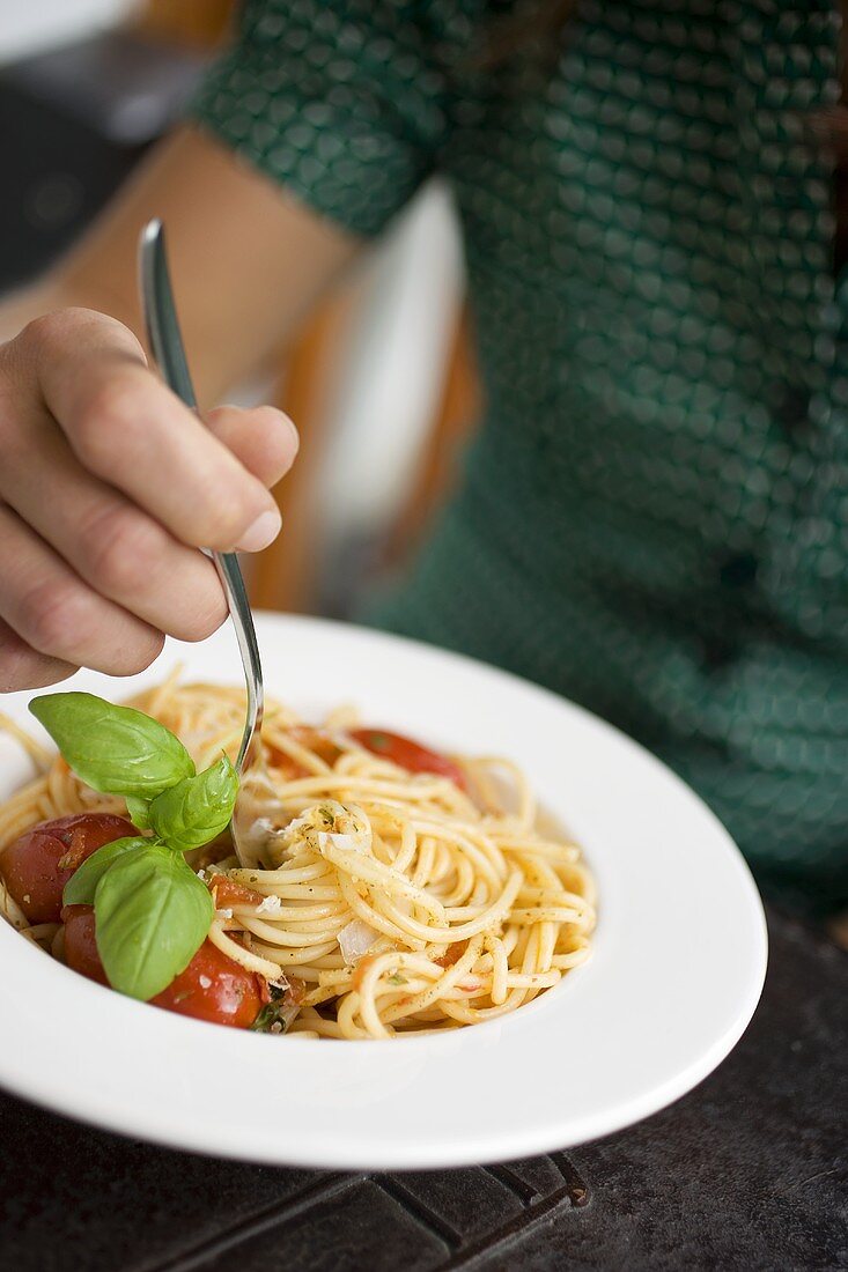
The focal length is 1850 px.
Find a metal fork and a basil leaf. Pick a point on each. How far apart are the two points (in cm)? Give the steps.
Metal fork: pixel (226, 561), depth: about 49.0 cm
Basil leaf: pixel (113, 745), depth: about 49.5 cm
Gap in the image plane: about 5.8 cm
Depth gap = 49.5 - 49.0 = 0.5 cm
Total distance = sqrt(gap in the image plane^2 + depth gap^2) = sqrt(5.8^2 + 0.5^2) = 5.8 cm
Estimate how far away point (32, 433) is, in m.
0.468
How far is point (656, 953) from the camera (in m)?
0.526
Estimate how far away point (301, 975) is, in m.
0.534
